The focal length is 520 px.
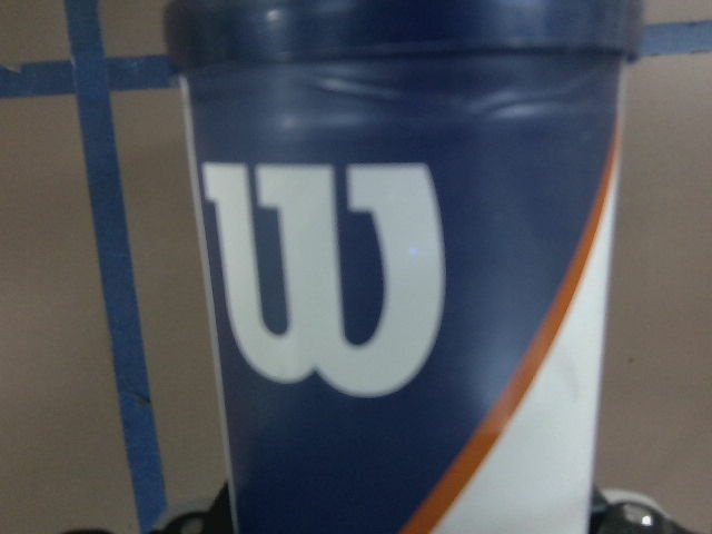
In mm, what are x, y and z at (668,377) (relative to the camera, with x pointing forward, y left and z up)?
(181, -109, -38)

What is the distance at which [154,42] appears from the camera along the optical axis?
0.15 meters

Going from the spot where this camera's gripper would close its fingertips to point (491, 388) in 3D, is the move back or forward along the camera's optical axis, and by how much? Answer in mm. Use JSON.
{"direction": "back", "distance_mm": 42}

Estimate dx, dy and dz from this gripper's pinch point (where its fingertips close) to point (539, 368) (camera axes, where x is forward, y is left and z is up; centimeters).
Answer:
(0.4, -4.6, 2.6)

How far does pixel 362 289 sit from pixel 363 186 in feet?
0.06

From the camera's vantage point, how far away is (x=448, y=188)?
0.09 meters

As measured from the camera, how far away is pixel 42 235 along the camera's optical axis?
15.7cm

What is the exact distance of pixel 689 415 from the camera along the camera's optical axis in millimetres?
183

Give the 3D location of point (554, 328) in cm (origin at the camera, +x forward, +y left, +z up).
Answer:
(12.4, -4.7, -1.4)

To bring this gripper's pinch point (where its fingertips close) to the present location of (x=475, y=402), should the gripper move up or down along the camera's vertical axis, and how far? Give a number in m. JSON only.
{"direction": "up", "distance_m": 0.029}

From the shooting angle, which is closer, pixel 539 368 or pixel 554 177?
pixel 554 177

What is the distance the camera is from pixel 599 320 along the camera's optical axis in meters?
0.17

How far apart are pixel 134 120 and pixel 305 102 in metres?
0.09

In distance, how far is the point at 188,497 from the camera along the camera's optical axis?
17.1 cm

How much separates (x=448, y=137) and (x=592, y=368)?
0.12 meters

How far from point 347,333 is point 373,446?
21mm

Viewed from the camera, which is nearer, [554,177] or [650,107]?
[554,177]

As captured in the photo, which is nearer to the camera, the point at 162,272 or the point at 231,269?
the point at 231,269

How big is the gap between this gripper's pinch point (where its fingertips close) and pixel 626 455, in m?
0.09

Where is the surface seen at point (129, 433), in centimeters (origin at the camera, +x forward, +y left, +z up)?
(16.6, 7.4, -5.3)

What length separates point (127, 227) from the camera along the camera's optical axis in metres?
0.16

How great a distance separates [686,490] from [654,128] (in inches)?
5.10

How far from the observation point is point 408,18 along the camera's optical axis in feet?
0.30

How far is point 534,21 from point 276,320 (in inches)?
2.93

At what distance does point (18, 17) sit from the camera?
0.15m
